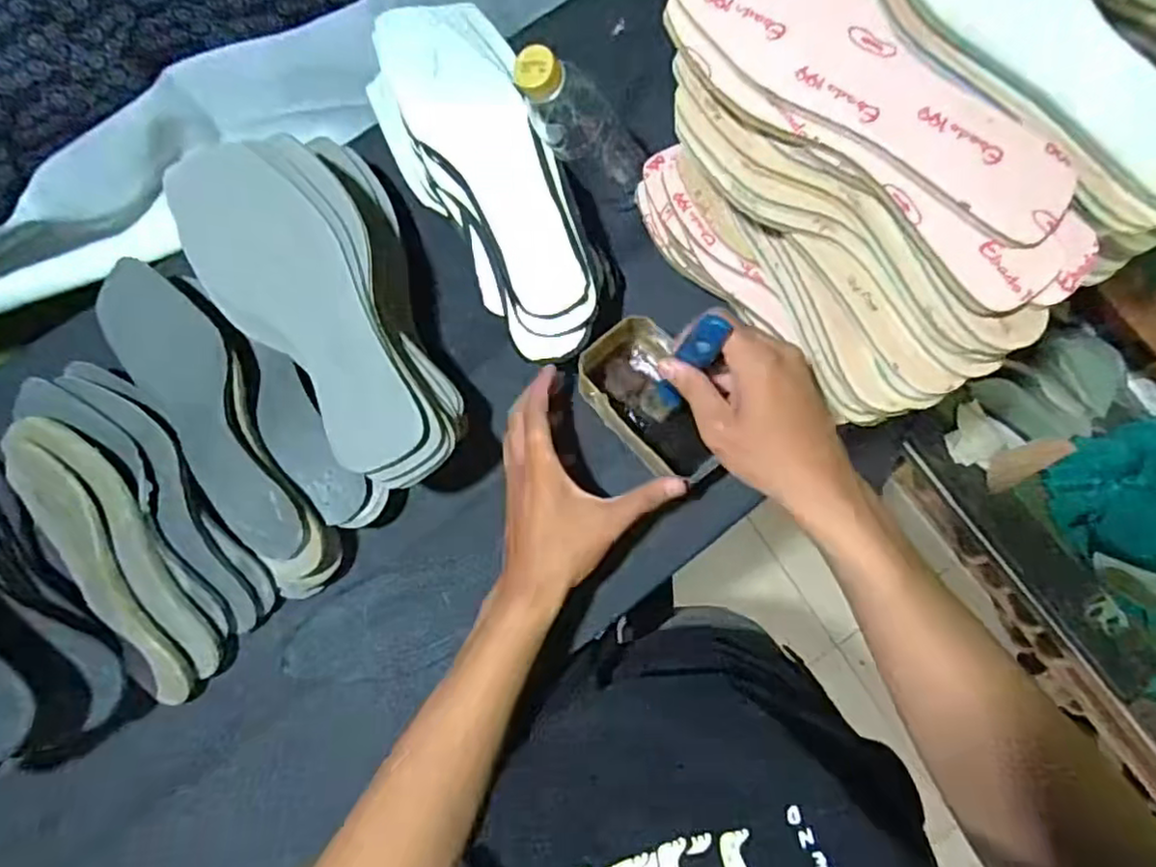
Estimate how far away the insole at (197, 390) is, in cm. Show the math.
Endpoints: (116, 265), (300, 552)
True size ≈ 24.4 cm
Size in the image = √((300 - 116)² + (552 - 265)²) = 341 px
Focal length ≈ 670 px
Depth = focal length · true size / size in the image = 670 · 24.4 / 341 = 47.9 cm
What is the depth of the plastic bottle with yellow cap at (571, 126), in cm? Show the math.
Endpoints: (520, 51), (634, 205)
True size ≈ 14.6 cm
Size in the image = √((634 - 520)² + (205 - 51)²) = 192 px
Depth = focal length · true size / size in the image = 670 · 14.6 / 192 = 50.9 cm
